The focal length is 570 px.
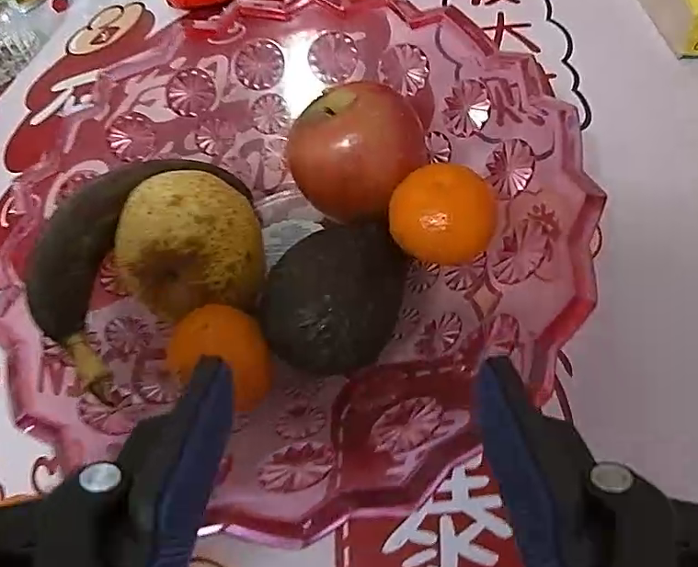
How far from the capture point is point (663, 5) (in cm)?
30.6

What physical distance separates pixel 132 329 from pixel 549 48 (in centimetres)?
30.5

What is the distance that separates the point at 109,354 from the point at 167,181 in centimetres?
8.4

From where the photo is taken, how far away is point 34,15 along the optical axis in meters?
0.46

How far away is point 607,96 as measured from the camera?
306 millimetres

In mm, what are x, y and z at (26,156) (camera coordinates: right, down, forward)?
(-245, -90, 367)

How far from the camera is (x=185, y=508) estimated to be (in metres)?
0.08

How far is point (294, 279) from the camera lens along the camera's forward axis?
0.723 feet

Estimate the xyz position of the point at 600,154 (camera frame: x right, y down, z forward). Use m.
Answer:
(0.143, -0.070, 0.288)

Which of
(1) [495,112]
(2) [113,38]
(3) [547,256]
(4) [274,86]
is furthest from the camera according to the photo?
(2) [113,38]

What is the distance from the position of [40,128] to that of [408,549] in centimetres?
38.5

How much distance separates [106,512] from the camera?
72 millimetres

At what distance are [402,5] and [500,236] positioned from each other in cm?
13.5

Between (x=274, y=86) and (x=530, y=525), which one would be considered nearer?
(x=530, y=525)

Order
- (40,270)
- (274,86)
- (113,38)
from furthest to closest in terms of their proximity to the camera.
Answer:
(113,38) > (274,86) > (40,270)

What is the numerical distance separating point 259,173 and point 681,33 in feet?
0.95

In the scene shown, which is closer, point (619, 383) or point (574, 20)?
point (619, 383)

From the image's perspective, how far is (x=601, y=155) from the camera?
288mm

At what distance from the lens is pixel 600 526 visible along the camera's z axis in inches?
2.87

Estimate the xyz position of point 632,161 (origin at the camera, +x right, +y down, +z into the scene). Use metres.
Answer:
(0.160, -0.066, 0.283)

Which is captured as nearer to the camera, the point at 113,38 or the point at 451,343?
the point at 451,343

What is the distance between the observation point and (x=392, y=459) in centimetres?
18.1
